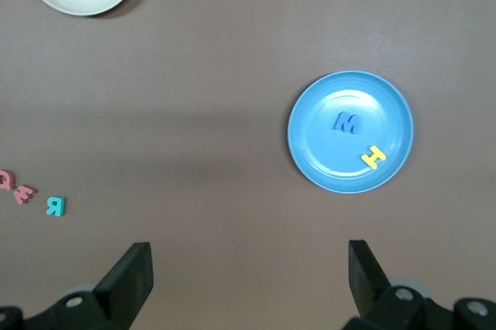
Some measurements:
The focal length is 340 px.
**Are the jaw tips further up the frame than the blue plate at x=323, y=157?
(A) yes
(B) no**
(B)

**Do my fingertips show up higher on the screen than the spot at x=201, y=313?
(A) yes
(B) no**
(A)

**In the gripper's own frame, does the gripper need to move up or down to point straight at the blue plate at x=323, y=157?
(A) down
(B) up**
(A)

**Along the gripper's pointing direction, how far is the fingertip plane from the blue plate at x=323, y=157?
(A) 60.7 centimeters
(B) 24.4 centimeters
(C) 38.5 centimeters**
(C)

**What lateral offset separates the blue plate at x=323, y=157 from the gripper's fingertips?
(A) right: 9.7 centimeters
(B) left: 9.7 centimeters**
(A)

